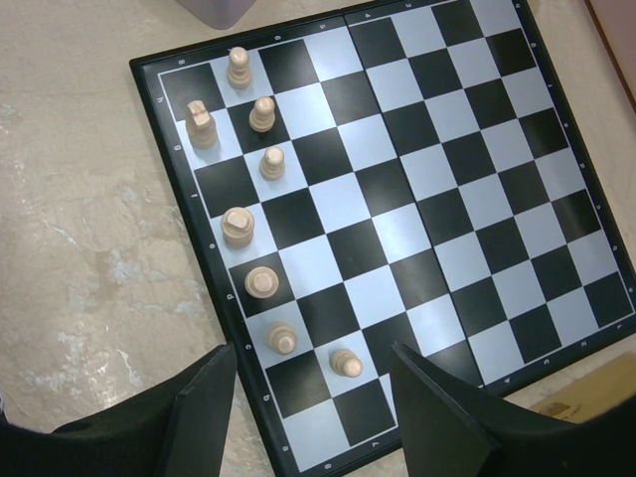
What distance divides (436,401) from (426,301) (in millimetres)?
193

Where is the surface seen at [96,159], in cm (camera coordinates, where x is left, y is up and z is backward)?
(13.8, 4.9, -26.9)

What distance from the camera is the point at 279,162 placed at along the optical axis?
246 mm

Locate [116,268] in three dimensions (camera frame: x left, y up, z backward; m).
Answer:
(0.123, -0.019, -0.263)

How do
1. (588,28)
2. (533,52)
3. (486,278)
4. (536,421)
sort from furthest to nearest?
(588,28)
(533,52)
(486,278)
(536,421)

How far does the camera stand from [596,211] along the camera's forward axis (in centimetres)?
30.7

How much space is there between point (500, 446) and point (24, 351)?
0.905 feet

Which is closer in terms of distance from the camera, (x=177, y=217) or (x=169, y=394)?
(x=169, y=394)

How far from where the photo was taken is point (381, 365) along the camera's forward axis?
0.27 metres

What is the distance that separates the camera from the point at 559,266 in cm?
29.7

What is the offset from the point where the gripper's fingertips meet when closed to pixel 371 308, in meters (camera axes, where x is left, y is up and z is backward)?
(-0.035, -0.006, -0.125)

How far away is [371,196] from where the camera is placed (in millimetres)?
279

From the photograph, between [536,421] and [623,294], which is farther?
[623,294]

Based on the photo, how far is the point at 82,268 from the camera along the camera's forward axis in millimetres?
260

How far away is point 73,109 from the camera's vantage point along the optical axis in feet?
0.89

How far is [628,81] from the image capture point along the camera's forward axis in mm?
335

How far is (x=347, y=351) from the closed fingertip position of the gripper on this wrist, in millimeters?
118

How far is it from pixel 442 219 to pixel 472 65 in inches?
4.50

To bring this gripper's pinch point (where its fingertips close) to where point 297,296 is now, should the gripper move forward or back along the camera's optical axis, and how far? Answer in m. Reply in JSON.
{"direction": "forward", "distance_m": 0.118}

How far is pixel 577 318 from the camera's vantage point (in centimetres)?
29.5

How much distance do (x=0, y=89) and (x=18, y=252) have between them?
102 millimetres

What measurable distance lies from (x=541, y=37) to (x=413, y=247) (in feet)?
0.62

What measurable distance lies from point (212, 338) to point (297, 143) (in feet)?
0.44

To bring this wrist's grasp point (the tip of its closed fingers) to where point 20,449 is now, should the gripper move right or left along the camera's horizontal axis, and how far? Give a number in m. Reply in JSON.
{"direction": "left", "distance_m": 0.028}

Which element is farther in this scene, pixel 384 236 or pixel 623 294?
pixel 623 294

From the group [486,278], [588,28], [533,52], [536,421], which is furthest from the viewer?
[588,28]

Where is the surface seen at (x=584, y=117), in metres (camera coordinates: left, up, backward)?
(-0.208, 0.094, -0.334)
